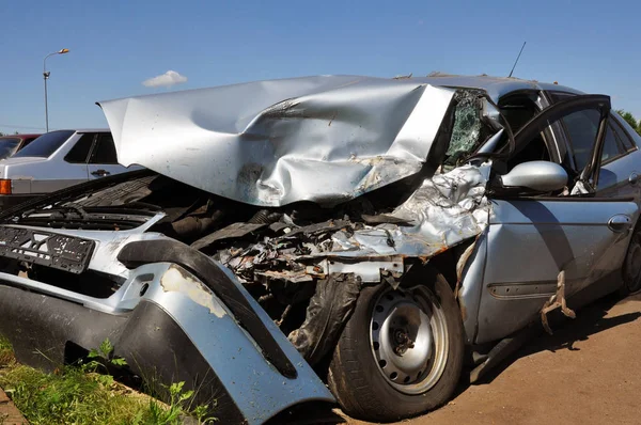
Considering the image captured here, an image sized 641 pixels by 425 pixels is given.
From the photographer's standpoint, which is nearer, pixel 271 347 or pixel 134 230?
pixel 271 347

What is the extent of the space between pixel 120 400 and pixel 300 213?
1.43 m

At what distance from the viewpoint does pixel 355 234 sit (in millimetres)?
3311

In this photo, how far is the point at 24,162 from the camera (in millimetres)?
8523

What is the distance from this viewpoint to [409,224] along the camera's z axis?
3.42 metres

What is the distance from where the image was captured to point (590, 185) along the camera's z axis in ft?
14.6

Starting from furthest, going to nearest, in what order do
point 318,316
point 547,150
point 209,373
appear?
1. point 547,150
2. point 318,316
3. point 209,373

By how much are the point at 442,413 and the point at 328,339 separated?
810mm

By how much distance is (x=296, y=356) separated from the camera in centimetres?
281

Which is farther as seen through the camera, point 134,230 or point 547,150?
point 547,150

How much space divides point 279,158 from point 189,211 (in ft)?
2.19

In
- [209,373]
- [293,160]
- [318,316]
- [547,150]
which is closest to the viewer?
[209,373]

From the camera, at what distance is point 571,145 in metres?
4.52

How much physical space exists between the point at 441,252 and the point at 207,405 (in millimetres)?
1454

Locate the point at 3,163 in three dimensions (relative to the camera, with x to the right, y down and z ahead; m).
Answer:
(-4.30, -0.66, 8.47)

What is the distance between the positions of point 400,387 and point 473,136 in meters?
1.57

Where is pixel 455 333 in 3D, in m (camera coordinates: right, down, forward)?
(0.75, 0.67, 3.47)

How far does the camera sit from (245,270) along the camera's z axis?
3.25 m

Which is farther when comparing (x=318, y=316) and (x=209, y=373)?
(x=318, y=316)

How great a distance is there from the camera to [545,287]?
394cm

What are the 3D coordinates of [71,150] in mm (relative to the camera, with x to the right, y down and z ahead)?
(-3635, -911, 9094)

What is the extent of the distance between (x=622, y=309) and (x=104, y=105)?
14.5 feet

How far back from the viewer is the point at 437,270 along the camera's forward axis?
11.3 feet
